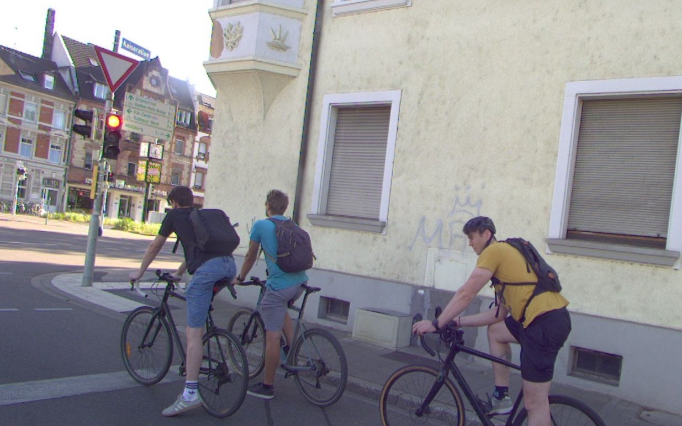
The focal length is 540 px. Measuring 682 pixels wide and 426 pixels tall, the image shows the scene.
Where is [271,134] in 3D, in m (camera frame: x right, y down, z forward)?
(-1.16, -1.30, 9.87)

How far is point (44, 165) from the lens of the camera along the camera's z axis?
57.7m

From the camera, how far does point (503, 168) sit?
23.0 ft

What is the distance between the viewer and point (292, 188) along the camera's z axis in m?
9.45

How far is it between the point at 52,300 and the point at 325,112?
17.1ft

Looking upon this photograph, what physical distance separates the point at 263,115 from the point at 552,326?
25.0ft

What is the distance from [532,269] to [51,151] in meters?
62.5

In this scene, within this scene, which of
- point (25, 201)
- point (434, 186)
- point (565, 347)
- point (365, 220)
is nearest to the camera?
point (565, 347)

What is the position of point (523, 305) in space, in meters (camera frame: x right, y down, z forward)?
(1.21, 0.59, 3.46)

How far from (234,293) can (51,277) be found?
882 centimetres

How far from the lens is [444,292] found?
735cm

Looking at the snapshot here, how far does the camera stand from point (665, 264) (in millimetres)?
5590

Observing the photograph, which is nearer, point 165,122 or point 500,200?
point 500,200

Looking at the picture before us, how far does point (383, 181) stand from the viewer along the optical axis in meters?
8.33

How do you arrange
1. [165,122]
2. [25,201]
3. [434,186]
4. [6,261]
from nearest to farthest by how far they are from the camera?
[434,186] → [165,122] → [6,261] → [25,201]

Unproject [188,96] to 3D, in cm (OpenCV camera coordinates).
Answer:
(-1872, -1386, 7270)

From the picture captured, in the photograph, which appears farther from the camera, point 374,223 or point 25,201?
point 25,201

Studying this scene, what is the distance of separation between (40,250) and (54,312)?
10047 millimetres

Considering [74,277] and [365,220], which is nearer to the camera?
[365,220]

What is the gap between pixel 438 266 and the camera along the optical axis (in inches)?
295

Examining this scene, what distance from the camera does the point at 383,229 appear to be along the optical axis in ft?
26.5

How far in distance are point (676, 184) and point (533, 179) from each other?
5.47 ft

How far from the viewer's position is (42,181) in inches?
2272
